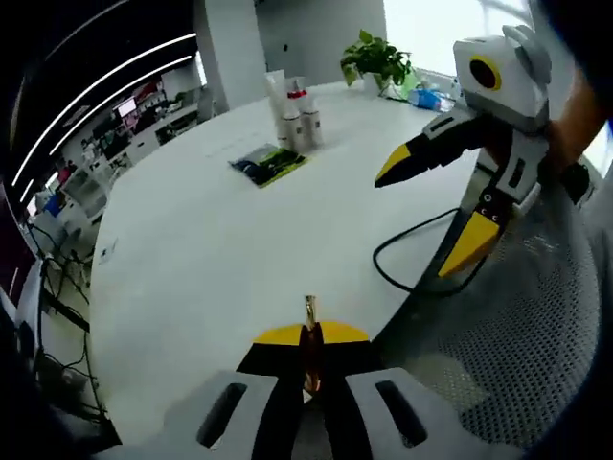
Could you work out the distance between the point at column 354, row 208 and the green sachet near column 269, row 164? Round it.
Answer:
Just about 21 centimetres.
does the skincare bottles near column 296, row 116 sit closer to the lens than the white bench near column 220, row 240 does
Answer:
nope
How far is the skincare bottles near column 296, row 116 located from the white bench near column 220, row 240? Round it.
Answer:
Approximately 28 centimetres.
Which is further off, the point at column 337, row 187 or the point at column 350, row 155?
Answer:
The point at column 350, row 155, it's more distant.
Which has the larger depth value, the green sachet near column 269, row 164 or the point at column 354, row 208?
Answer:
Probably the green sachet near column 269, row 164.
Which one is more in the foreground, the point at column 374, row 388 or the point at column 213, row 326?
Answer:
The point at column 374, row 388 is closer.
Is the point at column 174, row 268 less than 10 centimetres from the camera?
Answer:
nope
